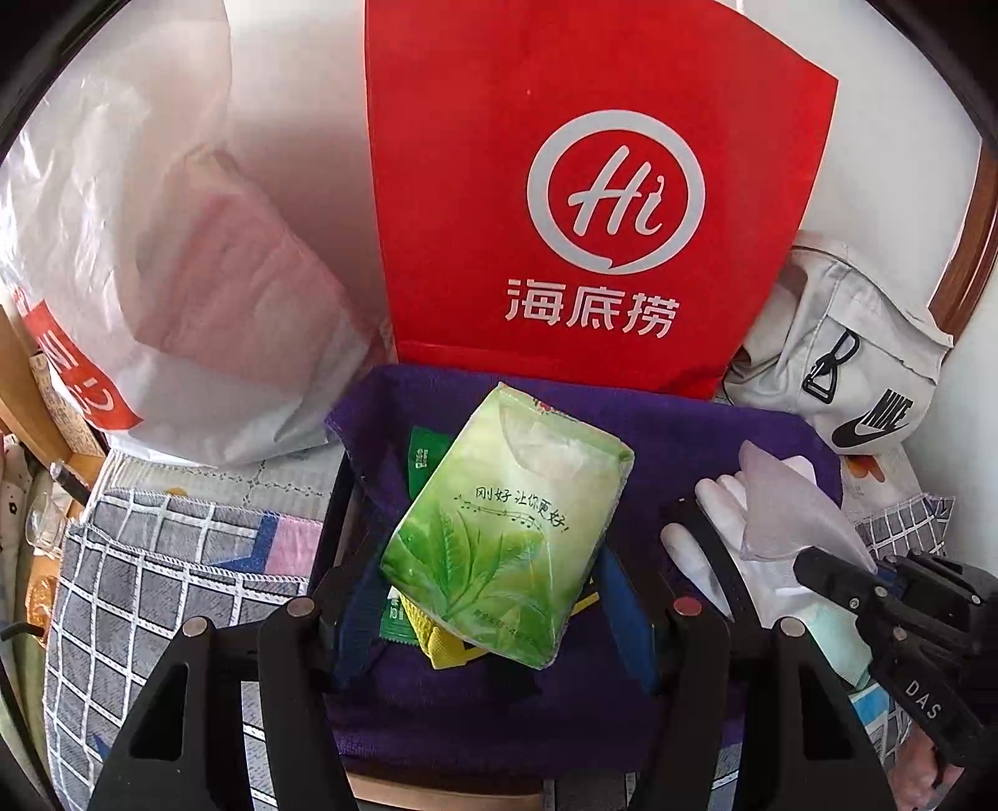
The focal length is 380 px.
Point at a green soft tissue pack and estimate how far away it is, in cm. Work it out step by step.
Pixel: (493, 547)
Endpoints: (426, 483), (592, 563)
Size in the image = √((592 − 426)² + (563 − 483)²) = 184 px
Physical size ≈ 5.3 cm
Distance = focal length × physical size ÷ size in the image = 380 × 5.3 ÷ 184 = 10.9 cm
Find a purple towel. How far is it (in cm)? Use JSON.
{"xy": [486, 716], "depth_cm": 14.4}
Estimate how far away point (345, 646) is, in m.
0.069
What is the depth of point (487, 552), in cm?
10.0
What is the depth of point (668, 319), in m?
0.196
